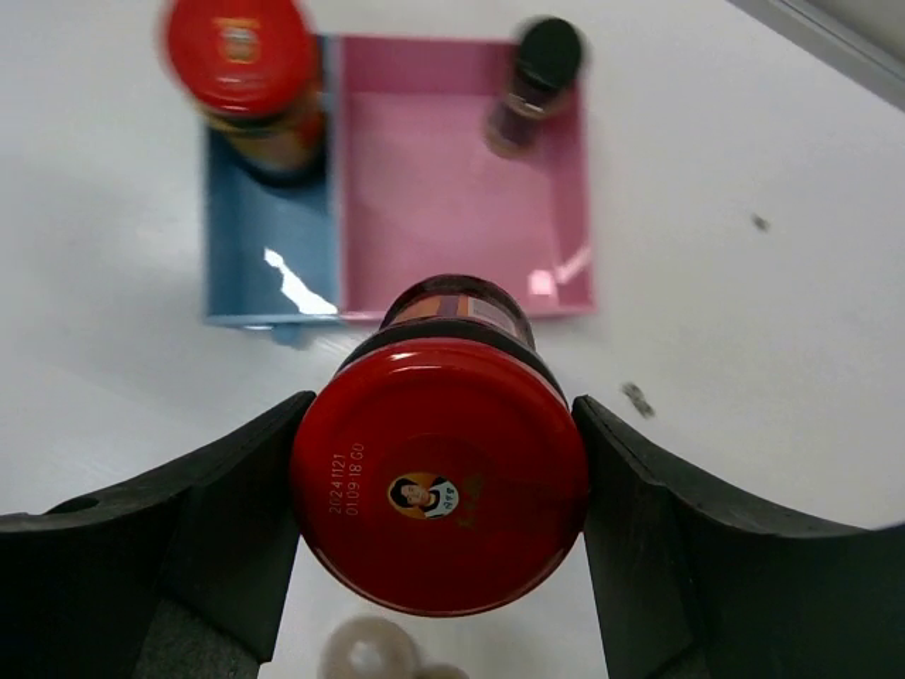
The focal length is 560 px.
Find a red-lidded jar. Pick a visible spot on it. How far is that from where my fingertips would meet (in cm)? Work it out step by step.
Where the fingertips would meet: at (443, 407), depth ≈ 14.9 cm
Red-lidded jar: at (439, 473), depth ≈ 11.4 cm
Forward = object depth - fingertip depth = 11.4 - 14.9 = -3.5 cm
Right of the fingertips ≈ 0.1 cm
Down from the fingertips ≈ 0.9 cm
Distance = √(forward² + right² + down²) = √((-3.5)² + 0.1² + 0.9²) = 3.6 cm
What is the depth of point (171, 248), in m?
0.367
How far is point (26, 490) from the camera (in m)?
0.348
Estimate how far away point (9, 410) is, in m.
0.349
